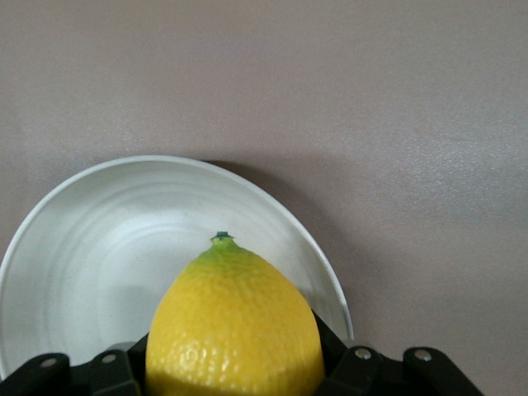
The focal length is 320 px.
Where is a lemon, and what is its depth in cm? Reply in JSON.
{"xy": [233, 333], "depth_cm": 10.2}
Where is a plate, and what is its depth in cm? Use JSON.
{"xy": [94, 257], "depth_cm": 19.3}
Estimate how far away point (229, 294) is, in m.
0.111
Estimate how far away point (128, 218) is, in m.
0.188
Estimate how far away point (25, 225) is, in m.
0.171
